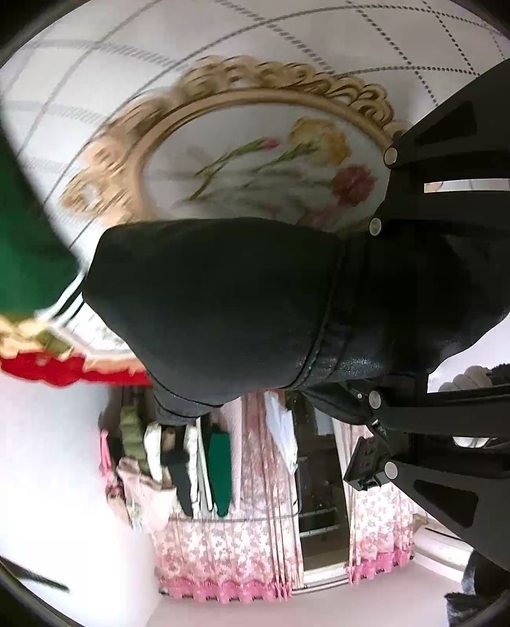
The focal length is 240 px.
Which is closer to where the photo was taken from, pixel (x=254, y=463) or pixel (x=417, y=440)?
pixel (x=417, y=440)

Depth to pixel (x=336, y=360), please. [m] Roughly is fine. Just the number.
0.07

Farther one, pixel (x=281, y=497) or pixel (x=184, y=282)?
pixel (x=281, y=497)

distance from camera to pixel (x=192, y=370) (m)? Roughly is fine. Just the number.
0.08

